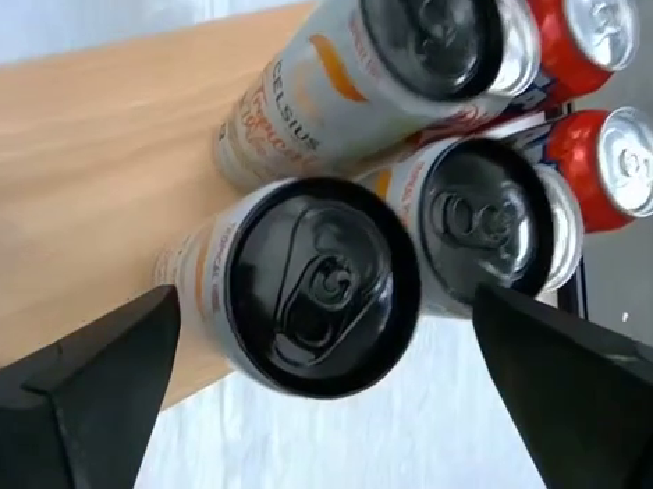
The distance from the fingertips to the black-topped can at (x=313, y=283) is 7 mm.
